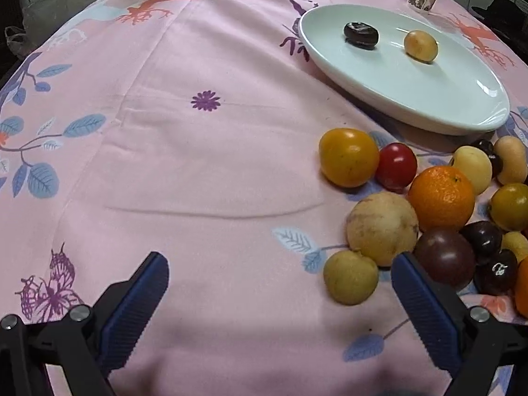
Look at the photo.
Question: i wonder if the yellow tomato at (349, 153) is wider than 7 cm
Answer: no

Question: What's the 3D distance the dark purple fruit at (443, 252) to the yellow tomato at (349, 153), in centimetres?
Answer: 8.0 cm

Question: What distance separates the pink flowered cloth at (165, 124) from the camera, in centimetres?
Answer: 21.3 cm

